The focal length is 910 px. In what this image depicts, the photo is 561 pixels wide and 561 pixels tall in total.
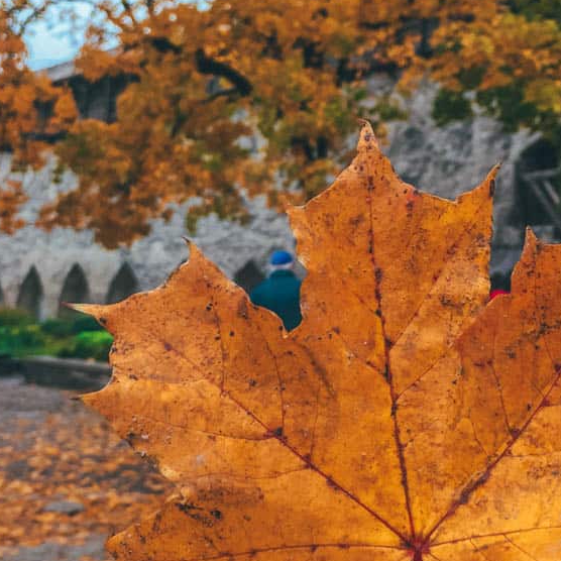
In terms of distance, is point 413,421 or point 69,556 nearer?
point 413,421

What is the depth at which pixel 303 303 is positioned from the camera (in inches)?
24.7

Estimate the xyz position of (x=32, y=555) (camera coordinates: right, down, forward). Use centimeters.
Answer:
(-166, 184, 613)

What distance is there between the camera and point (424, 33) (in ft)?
47.5

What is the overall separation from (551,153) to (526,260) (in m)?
17.3

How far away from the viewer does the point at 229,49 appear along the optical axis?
10315 millimetres

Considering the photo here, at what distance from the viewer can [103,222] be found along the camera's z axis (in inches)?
401

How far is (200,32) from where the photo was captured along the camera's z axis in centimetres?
933

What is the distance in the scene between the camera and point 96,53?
9.47m

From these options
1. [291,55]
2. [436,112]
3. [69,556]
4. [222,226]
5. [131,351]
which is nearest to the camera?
[131,351]

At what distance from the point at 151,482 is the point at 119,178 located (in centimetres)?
328

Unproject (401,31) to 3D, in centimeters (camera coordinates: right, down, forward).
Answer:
(138, -283, 1045)

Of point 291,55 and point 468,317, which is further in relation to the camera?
point 291,55

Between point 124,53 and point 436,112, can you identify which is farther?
point 436,112

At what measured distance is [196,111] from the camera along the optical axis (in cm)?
1004

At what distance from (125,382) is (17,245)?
2696 cm

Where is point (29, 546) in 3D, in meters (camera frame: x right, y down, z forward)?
(-1.74, 1.85, 6.35)

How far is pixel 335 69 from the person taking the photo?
34.6ft

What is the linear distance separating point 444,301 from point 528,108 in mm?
10719

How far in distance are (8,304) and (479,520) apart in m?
27.3

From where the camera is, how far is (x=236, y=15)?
921cm

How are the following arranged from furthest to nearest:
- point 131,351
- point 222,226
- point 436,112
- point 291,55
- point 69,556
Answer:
point 222,226
point 436,112
point 291,55
point 69,556
point 131,351

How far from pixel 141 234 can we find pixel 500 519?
399 inches
